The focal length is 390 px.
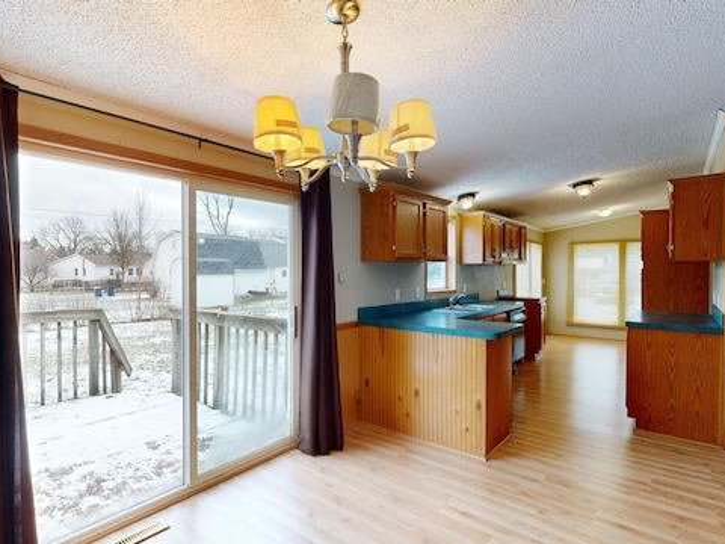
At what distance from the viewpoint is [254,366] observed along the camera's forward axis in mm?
3037

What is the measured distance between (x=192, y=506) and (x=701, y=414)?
381 centimetres

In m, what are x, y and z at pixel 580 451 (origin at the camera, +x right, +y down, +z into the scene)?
(1.67, 1.37, 3.06)

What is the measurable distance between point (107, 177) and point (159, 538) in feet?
6.56

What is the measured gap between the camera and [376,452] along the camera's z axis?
304 cm

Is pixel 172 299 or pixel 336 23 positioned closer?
pixel 336 23

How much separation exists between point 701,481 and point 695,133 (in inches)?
104

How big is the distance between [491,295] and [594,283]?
304cm

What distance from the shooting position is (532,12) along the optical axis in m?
1.58

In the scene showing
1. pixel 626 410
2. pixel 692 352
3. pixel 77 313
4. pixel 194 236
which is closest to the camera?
pixel 77 313

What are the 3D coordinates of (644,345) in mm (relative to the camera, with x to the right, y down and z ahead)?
(2411, 630, 3449)

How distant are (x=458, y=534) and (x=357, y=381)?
169 centimetres

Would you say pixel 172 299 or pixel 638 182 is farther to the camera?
pixel 638 182

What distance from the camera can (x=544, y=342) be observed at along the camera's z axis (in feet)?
22.6

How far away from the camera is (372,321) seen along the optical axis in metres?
3.55

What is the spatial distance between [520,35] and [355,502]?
2.62 meters

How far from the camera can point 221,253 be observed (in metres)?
2.69

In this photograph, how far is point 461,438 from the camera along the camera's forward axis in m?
3.03

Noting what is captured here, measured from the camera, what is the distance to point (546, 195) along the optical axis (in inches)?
212

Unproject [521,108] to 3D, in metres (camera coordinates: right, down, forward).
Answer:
(0.99, -1.03, 2.49)

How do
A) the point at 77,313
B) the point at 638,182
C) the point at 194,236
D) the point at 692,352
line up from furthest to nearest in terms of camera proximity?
1. the point at 638,182
2. the point at 692,352
3. the point at 194,236
4. the point at 77,313

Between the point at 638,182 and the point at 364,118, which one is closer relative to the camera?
the point at 364,118

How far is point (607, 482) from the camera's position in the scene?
2606mm
